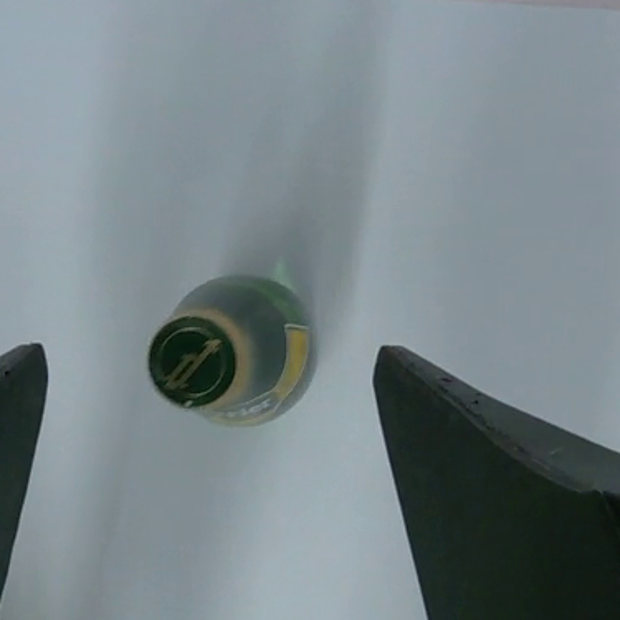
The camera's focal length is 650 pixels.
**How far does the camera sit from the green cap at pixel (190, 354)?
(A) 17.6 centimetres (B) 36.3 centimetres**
A

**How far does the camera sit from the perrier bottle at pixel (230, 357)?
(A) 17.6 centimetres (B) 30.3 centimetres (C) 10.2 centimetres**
A

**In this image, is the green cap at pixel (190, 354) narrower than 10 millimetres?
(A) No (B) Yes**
A

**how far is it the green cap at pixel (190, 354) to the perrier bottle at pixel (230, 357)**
1.1 centimetres.

